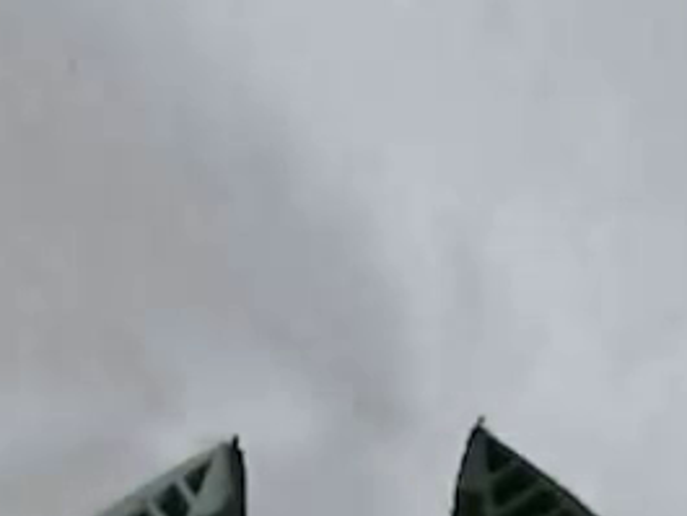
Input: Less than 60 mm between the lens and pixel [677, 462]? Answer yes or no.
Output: no
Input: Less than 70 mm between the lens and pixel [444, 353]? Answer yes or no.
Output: no
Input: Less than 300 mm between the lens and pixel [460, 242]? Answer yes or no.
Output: yes
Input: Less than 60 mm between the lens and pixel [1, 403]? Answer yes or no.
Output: no
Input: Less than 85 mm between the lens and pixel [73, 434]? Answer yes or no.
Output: no
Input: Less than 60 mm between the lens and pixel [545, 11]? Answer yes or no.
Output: no
